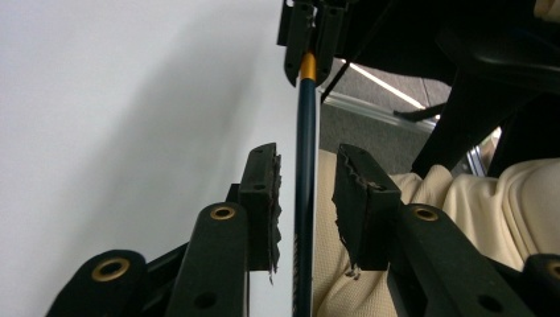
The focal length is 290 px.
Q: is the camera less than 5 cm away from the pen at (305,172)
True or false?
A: False
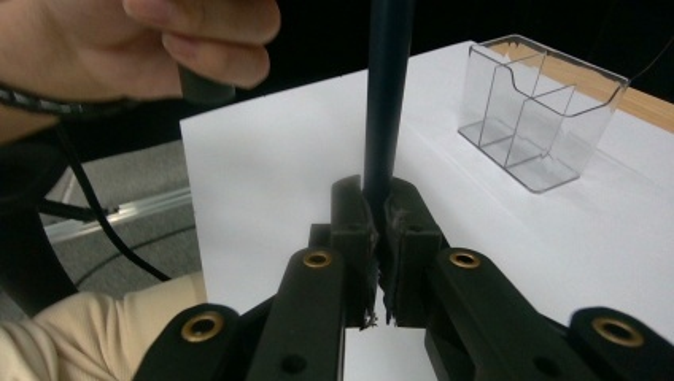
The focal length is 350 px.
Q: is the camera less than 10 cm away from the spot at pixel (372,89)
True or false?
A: True
